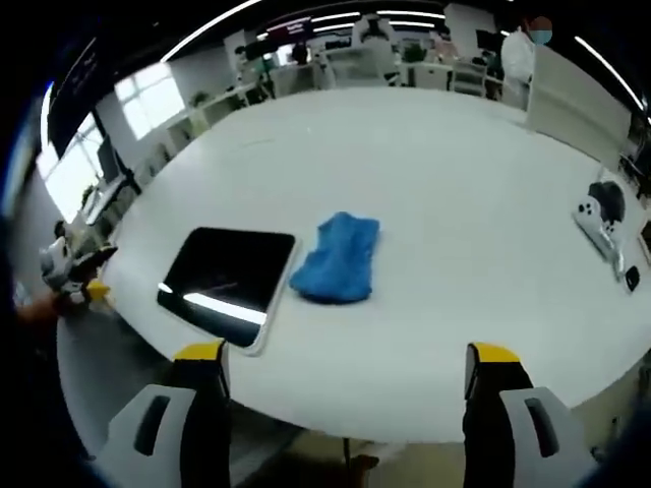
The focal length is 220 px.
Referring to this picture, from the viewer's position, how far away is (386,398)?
156 millimetres

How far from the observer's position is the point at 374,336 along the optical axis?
7.64 inches

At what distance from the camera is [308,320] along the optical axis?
214 mm

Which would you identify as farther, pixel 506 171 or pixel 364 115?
pixel 364 115

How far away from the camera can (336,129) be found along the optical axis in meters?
0.497

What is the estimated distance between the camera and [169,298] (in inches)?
9.92

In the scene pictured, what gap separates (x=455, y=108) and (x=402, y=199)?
600 mm

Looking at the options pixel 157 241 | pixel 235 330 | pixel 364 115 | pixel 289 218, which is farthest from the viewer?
pixel 364 115

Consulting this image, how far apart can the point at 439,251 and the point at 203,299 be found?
1.015 feet

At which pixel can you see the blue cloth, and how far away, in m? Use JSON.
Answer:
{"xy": [337, 257], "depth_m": 0.224}

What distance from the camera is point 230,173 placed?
0.450m

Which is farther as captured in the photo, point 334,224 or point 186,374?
point 334,224

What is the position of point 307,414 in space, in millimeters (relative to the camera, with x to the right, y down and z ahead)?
(-28, 155, 156)

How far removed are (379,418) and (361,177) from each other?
0.339 metres

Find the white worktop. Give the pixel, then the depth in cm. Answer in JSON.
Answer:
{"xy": [457, 203], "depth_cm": 27.9}

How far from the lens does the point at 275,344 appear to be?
0.665 feet

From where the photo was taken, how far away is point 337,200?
12.49 inches

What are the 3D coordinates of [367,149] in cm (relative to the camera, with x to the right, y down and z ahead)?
(6.1, -20.3, 40.3)

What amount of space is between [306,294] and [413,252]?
13.3 cm

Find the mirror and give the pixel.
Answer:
(226, 284)
